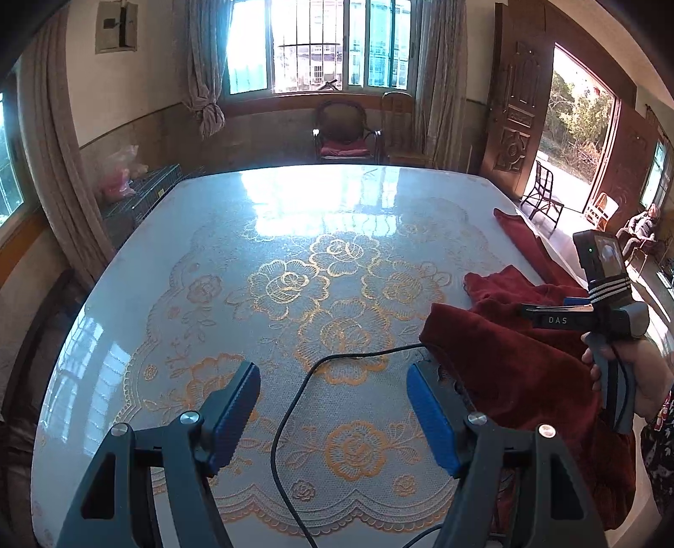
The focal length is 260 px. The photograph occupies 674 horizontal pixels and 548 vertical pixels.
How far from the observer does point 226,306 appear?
352 mm

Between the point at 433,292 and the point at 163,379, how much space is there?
0.396 meters

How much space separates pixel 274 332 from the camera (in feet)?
1.034

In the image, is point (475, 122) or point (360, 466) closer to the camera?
point (360, 466)

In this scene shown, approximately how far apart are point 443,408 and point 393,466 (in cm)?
17.8

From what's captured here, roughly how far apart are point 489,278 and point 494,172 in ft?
10.397

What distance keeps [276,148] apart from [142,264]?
2427 mm

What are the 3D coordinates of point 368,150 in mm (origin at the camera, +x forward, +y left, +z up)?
(2319, -299, 1191)

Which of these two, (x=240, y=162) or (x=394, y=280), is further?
(x=240, y=162)

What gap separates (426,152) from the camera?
252.7 cm

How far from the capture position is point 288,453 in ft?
0.667

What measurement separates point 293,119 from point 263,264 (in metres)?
2.452

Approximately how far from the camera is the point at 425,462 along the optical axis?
194 millimetres

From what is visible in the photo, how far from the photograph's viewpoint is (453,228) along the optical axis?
516 millimetres

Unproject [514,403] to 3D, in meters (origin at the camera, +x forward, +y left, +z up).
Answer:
(0.217, -0.199, -0.139)

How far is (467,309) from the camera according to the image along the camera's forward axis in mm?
348

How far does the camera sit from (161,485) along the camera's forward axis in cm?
15.8

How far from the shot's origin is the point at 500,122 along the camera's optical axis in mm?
2204

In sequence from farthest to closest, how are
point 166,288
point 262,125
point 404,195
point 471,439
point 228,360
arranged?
point 262,125 → point 404,195 → point 166,288 → point 228,360 → point 471,439

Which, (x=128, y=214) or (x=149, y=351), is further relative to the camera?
(x=128, y=214)

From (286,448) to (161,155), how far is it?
3.055 meters

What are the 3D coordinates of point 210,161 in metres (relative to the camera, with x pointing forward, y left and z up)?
(2.427, 1.353, 1.245)

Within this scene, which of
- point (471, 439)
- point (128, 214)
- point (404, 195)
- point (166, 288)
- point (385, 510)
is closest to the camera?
point (471, 439)
